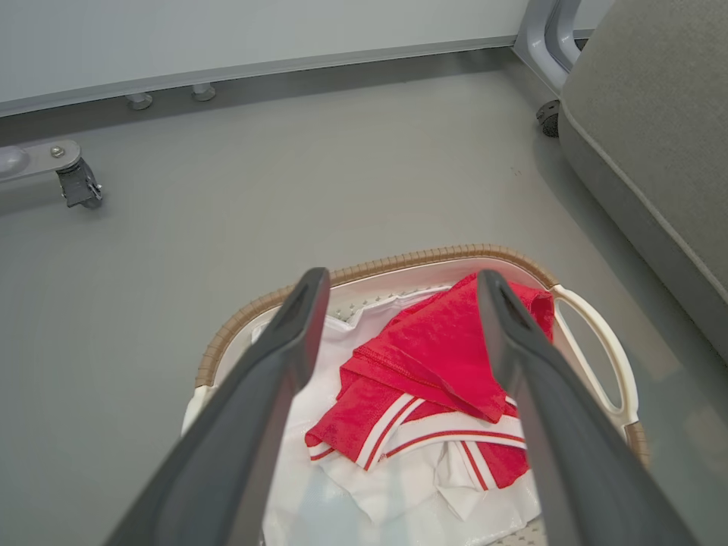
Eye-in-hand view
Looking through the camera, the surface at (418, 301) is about 14 inches away.
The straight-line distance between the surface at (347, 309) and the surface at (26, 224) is 18 inches.
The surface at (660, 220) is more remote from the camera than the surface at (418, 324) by 3 inches.
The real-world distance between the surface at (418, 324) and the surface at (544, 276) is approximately 5 inches.
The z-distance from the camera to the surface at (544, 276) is 12 inches.
